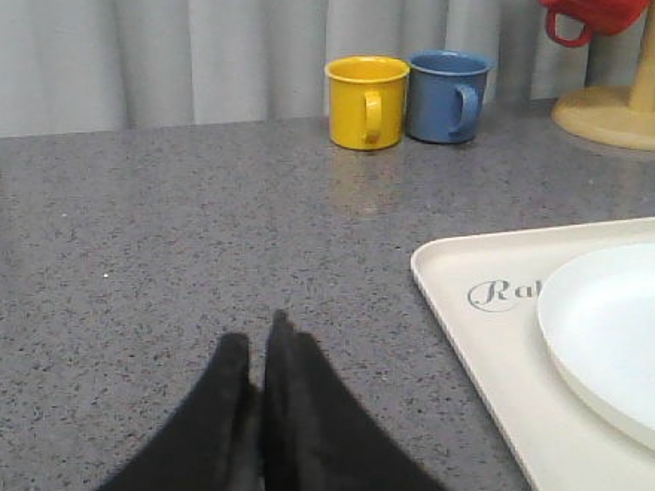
What's the depth of the point at column 237, row 2 in this frame? Use inches. Tell me briefly. Close to 26.6 inches.
What's the depth of the point at column 474, row 347 in this frame? Use inches. Tell me briefly. Close to 16.2 inches.
What's the depth of the point at column 624, row 274 in this frame? Use inches. Tell me briefly. Close to 18.2 inches.
